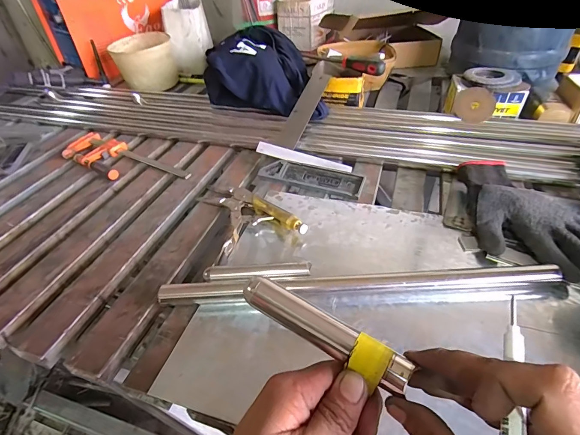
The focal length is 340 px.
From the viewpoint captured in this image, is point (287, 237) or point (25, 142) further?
point (25, 142)

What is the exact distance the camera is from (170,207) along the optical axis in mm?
558

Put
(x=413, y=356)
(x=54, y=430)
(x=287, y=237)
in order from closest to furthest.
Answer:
(x=413, y=356), (x=287, y=237), (x=54, y=430)

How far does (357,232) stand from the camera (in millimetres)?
490

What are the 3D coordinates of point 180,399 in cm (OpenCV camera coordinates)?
(-10.7, 17.8, 33.4)

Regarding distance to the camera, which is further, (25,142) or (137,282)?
(25,142)

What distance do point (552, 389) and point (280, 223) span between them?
14.40 inches

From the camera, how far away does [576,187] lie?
54.9 centimetres

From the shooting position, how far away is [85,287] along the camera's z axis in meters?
0.44

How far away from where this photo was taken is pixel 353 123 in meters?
0.71

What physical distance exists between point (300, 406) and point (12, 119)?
39.16 inches

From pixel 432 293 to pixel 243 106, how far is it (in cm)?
55.4

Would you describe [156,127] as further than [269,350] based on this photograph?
Yes

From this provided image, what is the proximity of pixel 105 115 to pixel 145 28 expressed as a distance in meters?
0.39

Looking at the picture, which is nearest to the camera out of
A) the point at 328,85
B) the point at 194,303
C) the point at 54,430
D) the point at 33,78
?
the point at 194,303

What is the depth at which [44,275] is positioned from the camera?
46.2 cm

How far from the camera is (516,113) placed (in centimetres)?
67.0

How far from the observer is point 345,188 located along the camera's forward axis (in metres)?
0.56

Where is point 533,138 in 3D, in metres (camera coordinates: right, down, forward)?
(0.438, -0.142, 0.616)

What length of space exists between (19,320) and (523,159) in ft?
2.57

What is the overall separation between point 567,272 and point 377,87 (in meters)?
0.62

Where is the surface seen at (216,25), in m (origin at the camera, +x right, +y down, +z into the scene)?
(-0.274, -0.714, 1.275)

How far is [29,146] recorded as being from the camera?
2.385 ft
